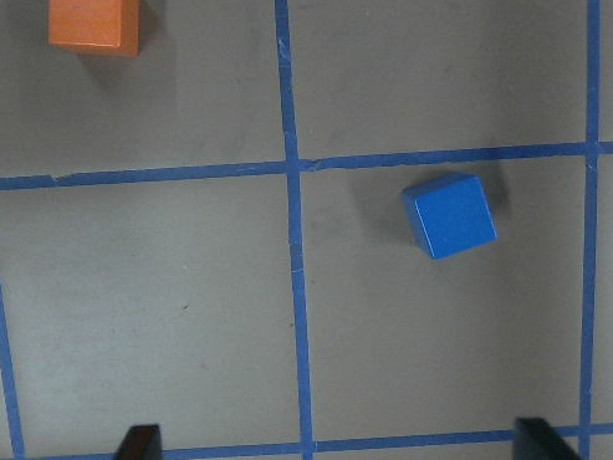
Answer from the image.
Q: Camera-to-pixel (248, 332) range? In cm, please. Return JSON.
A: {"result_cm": 47.5}
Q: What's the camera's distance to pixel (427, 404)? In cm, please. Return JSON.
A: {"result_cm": 49.1}
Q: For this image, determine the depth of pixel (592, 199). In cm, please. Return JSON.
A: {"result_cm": 46.7}
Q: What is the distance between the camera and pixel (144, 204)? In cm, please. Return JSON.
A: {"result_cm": 45.5}
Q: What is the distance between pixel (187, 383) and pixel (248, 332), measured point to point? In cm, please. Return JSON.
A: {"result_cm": 6.8}
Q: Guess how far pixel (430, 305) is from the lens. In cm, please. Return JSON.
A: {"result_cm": 47.7}
